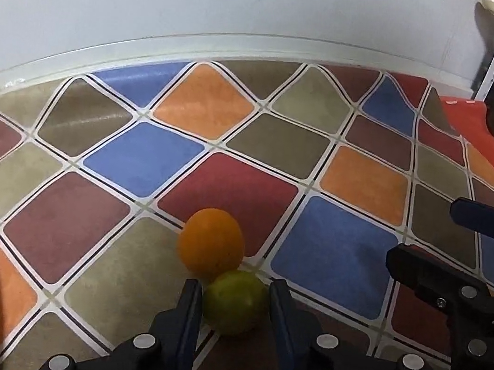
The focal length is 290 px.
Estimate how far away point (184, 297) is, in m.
0.10
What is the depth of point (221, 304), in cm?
11.4
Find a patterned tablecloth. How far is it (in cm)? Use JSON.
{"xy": [144, 158], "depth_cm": 19.9}
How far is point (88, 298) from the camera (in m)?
0.13
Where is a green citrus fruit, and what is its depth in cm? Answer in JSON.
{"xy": [234, 306], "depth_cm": 11.3}
